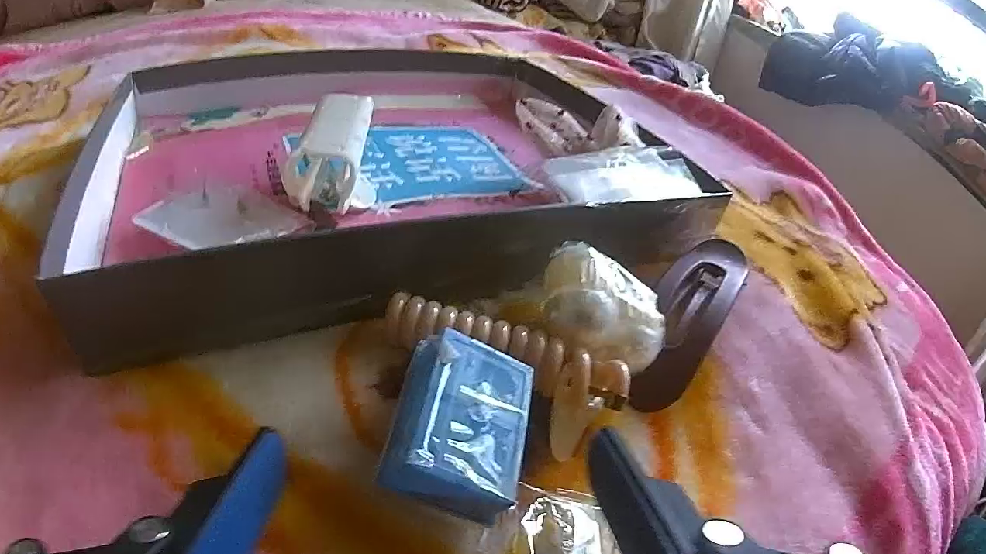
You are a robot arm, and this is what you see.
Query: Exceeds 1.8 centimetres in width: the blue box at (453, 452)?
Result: Yes
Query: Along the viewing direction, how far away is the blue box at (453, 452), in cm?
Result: Roughly 10 centimetres.
